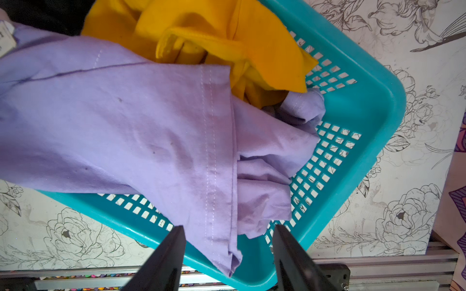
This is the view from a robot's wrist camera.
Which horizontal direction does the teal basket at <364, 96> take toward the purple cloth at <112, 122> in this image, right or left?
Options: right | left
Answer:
left
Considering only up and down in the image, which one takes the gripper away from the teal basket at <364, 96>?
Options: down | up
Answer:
down
